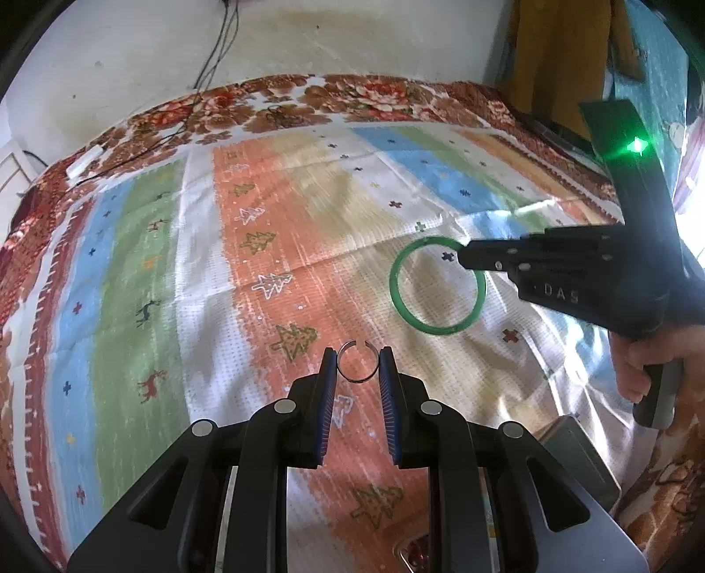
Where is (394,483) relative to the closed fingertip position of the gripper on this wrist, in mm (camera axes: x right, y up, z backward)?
(26, -100, -24)

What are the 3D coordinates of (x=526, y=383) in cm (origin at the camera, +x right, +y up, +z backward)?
(15.4, -8.4, -20.1)

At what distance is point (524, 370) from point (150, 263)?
0.422 m

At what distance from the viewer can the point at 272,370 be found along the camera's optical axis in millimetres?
202

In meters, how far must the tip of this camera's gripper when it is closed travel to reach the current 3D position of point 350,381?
0.083

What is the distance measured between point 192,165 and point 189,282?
308 millimetres

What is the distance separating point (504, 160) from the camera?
1.894 ft

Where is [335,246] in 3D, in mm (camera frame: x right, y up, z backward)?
(-24, 50, -296)

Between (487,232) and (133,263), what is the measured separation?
0.471 meters

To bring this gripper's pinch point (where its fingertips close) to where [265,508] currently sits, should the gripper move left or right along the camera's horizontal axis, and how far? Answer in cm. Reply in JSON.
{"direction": "left", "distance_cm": 1.8}

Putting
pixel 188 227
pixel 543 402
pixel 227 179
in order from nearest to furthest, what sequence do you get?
pixel 543 402 < pixel 188 227 < pixel 227 179

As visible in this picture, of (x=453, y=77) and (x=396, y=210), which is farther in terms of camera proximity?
(x=453, y=77)

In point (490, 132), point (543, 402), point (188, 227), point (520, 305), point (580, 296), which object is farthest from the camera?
point (490, 132)

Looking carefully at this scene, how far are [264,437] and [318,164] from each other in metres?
0.439

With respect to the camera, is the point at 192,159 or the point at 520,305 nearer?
the point at 520,305

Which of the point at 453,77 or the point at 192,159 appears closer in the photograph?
the point at 192,159

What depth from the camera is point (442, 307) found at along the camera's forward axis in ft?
0.845

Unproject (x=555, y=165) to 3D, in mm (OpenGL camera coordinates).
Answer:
(681, 433, -667)

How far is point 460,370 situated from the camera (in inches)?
8.53

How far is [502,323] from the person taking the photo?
0.819 ft

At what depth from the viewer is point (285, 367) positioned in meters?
0.206

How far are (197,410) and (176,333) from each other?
0.258 feet

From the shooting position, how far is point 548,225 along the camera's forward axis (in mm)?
390

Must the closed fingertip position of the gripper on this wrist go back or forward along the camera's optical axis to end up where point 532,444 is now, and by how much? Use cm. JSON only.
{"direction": "back", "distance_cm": 7.7}

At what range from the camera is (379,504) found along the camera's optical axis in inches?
5.67

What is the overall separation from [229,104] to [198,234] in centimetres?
59.4

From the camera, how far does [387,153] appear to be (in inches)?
18.65
